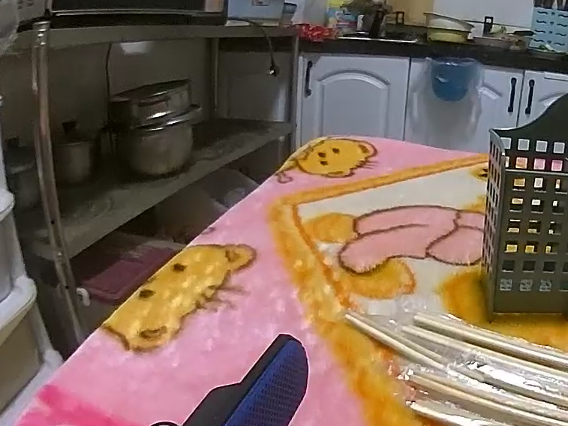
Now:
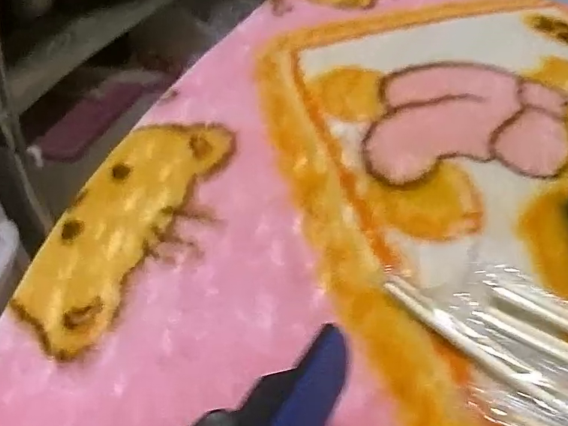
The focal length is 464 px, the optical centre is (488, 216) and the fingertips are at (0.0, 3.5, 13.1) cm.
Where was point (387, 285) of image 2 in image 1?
[347, 316]
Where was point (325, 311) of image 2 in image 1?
[308, 331]
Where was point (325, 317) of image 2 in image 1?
[307, 333]
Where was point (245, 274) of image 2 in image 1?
[260, 315]
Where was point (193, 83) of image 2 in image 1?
[224, 224]
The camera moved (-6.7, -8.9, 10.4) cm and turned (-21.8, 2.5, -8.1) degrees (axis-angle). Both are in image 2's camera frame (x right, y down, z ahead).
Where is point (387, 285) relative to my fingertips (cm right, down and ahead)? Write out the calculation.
In image 1: (347, 316)
Lens distortion: small
Without the rotation = (347, 316) rotated by (21.8, -2.5, 8.1) degrees = (324, 115)
Shift in y = 115 - 285 = -170 px
Pixels from centre = 115 - 216 = -101 px
Depth = (focal length · move down - pixels from centre · move ahead) / shift = (464 · (-8.9) - (-101) · 10.4) / (-170) = (-4129.6 - (-1050.4)) / (-170) = -3079.2 / (-170) = 18.1 cm
Right of the camera ≈ -4.1 cm
Down from the camera ≈ 2.7 cm
From the fingertips = (right, down, depth) - fingertips = (-4.1, 2.7, 18.1) - (0.0, 3.5, 13.1) = (-4.1, -0.8, 5.0) cm
Would closing now pinch that exact spot? no
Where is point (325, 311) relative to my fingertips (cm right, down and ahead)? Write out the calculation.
In image 1: (308, 331)
Lens distortion: significant, but it mostly cancels in the depth
Without the rotation = (308, 331) rotated by (21.8, -2.5, 8.1) degrees = (284, 125)
Shift in y = 125 - 311 = -186 px
Pixels from centre = 125 - 216 = -91 px
Depth = (focal length · move down - pixels from centre · move ahead) / shift = (464 · (-8.9) - (-91) · 10.4) / (-186) = (-4129.6 - (-946.4)) / (-186) = -3183.2 / (-186) = 17.1 cm
Right of the camera ≈ -6.4 cm
Down from the camera ≈ 3.7 cm
From the fingertips = (right, down, depth) - fingertips = (-6.4, 3.7, 17.1) - (0.0, 3.5, 13.1) = (-6.4, 0.2, 4.0) cm
Would closing now pinch that exact spot? no
